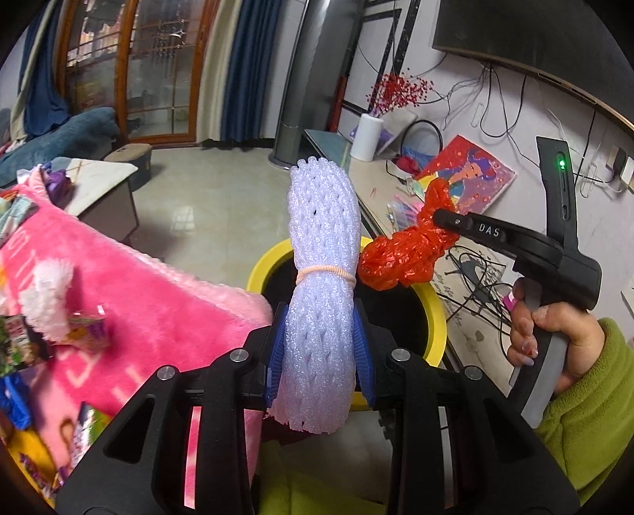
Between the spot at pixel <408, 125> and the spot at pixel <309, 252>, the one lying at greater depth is the spot at pixel <408, 125>.
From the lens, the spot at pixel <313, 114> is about 1555 mm away.
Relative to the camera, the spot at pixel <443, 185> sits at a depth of 232 mm.
